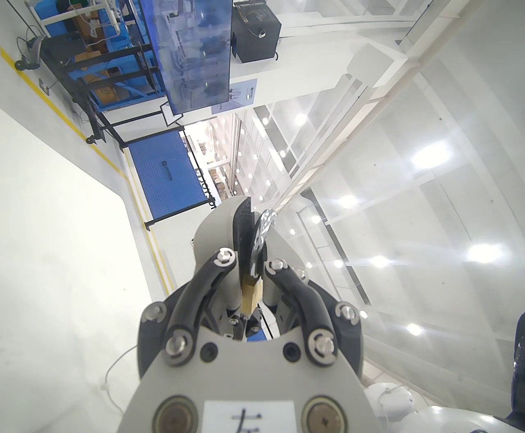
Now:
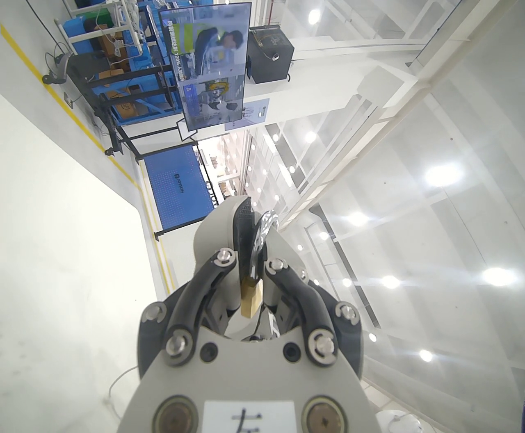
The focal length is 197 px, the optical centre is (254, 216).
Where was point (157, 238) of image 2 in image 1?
[148, 227]
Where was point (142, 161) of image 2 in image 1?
[126, 149]
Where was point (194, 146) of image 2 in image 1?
[181, 132]
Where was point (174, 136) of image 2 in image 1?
[158, 121]
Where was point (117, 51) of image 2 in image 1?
[93, 31]
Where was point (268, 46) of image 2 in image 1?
[254, 22]
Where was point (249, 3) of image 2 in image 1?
out of view
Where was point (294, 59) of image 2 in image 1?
[282, 36]
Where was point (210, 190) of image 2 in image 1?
[200, 177]
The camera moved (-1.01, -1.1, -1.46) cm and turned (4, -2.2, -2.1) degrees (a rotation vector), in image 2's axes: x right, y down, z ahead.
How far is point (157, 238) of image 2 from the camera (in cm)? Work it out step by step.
In image 1: (148, 227)
Lens distortion: small
Without the rotation = (148, 227) rotated by (-4, 2.2, 2.1) degrees = (156, 237)
Disparity in x = 156 - 157 = -1 px, too small to triangulate
Depth by eye ≈ 321.6 cm
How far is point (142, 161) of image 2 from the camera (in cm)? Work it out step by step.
In image 1: (126, 149)
Lens distortion: small
Without the rotation = (126, 149) rotated by (-4, 2.2, 2.1) degrees = (141, 161)
Disparity in x = 141 - 142 = -1 px, too small to triangulate
Depth by eye ≈ 339.8 cm
